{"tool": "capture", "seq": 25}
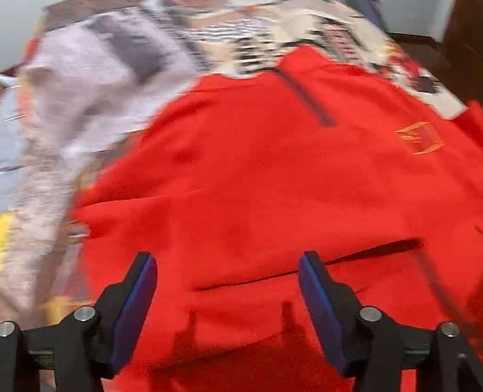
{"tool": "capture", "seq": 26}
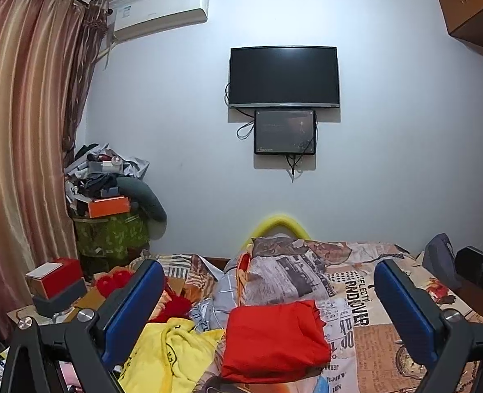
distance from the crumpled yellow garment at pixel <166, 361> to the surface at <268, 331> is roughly 23.6cm
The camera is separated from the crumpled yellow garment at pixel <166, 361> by 41.2cm.
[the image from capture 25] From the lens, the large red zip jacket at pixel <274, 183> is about 26.0cm away.
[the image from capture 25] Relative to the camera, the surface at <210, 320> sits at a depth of 20.2cm.
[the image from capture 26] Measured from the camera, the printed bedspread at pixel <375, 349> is 40.7cm away.
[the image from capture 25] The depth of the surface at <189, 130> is 31.6cm.
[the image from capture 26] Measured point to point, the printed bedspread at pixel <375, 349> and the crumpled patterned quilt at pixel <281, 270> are 42.0cm apart.
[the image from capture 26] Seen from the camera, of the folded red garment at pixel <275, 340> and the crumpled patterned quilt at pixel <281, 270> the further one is the crumpled patterned quilt.
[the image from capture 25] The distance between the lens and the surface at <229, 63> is 41.8cm.
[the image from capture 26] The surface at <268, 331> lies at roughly 50.8cm from the camera.
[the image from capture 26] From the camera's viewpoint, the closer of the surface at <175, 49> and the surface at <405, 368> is the surface at <405, 368>.
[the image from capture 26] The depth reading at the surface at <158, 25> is 159.4cm.
